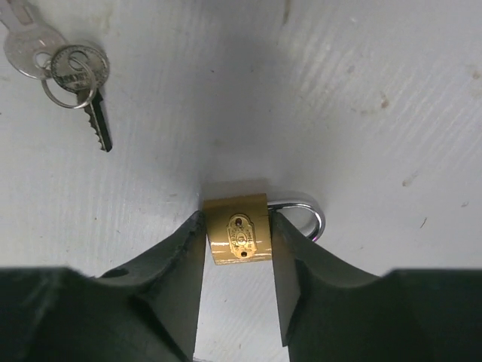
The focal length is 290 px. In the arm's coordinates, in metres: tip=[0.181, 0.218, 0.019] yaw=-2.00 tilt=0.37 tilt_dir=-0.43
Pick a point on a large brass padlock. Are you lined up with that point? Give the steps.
Large brass padlock: at (236, 220)
Going straight down, the gripper lands at: (239, 217)
Error right in the picture ≈ -0.002 m
Error up in the picture ≈ 0.006 m
Picture right, in the arm's axes = (cos(yaw), sin(yaw)) = (cos(-2.00), sin(-2.00)) = (-0.416, -0.909)
Picture up, in the arm's axes = (-sin(yaw), cos(yaw)) = (0.909, -0.416)
Move = error right × picture right + error up × picture up = -0.002 × (-0.416, -0.909) + 0.006 × (0.909, -0.416) = (0.006, -0.001) m
Target = tip + move = (0.181, 0.218) + (0.006, -0.001) = (0.187, 0.217) m
Distance to move = √(0.006² + (-0.001)²) = 0.006 m
Lined up (within 0.02 m)? 0.006 < 0.02, so yes
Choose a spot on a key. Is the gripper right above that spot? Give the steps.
Key: at (31, 39)
Going straight down, the gripper lands at: (239, 217)
Error right in the picture ≈ -0.078 m
Error up in the picture ≈ 0.082 m
Picture right, in the arm's axes = (cos(yaw), sin(yaw)) = (cos(-2.00), sin(-2.00)) = (-0.416, -0.909)
Picture up, in the arm's axes = (-sin(yaw), cos(yaw)) = (0.909, -0.416)
Move = error right × picture right + error up × picture up = -0.078 × (-0.416, -0.909) + 0.082 × (0.909, -0.416) = (0.107, 0.037) m
Target = tip + move = (0.181, 0.218) + (0.107, 0.037) = (0.288, 0.255) m
Distance to move = √(0.107² + 0.037²) = 0.113 m
Lined up (within 0.02 m)? 0.113 ≥ 0.02, so no
